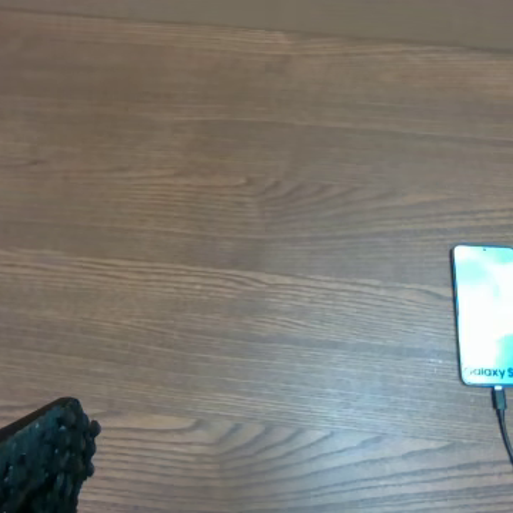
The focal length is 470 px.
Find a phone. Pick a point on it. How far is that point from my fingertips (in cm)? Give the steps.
Where the fingertips would meet: at (307, 421), depth ≈ 9.5 cm
Phone: at (492, 328), depth ≈ 49.9 cm
Forward = object depth - fingertip depth = 49.9 - 9.5 = 40.4 cm
Right of the fingertips ≈ 19.5 cm
Down from the fingertips ≈ 4.3 cm
Distance = √(forward² + right² + down²) = √(40.4² + 19.5² + 4.3²) = 45.1 cm
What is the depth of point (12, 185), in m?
0.556
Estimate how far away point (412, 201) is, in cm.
56.4
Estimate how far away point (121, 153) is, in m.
0.579
